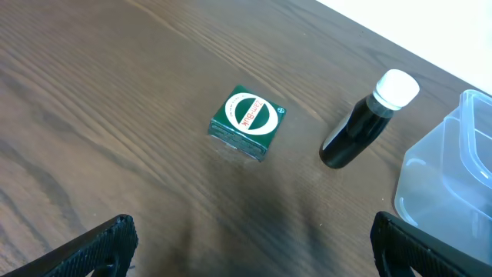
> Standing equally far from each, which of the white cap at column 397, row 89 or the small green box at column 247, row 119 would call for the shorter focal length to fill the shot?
The small green box
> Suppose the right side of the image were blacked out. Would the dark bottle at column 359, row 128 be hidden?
Yes
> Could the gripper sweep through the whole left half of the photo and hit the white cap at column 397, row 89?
No
